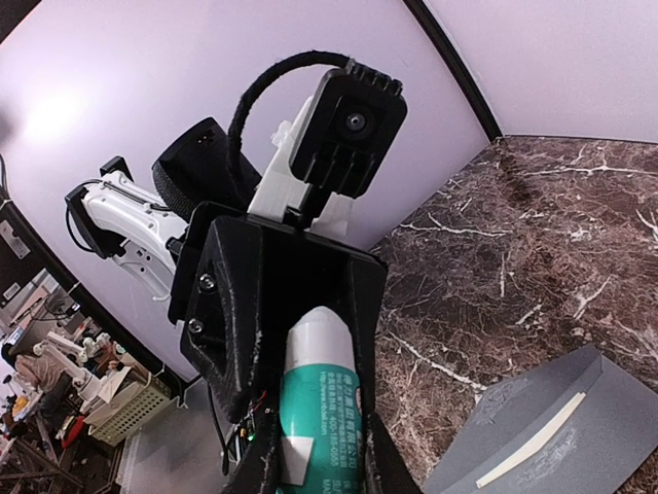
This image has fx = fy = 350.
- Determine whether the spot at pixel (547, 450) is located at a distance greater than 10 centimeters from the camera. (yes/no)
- yes
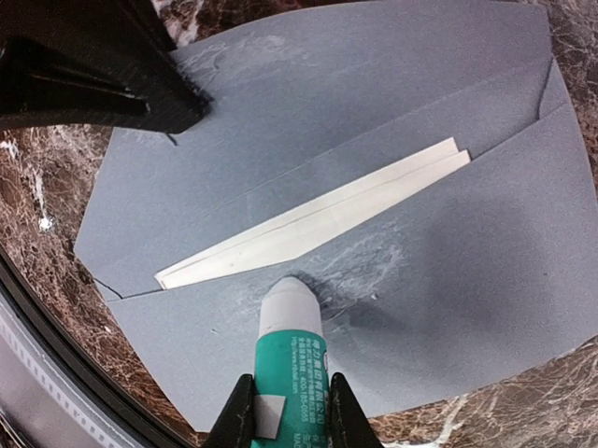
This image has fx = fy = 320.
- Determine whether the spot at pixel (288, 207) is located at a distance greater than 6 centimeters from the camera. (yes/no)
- yes
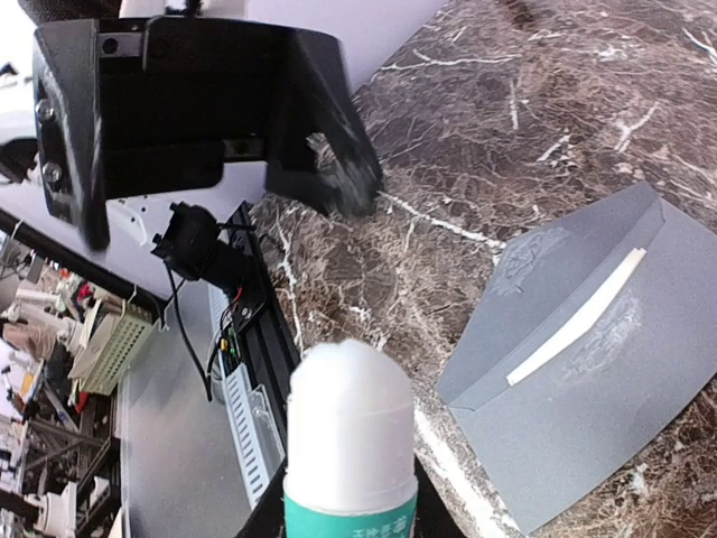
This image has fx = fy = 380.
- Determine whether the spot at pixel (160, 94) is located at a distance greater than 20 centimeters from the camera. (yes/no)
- no
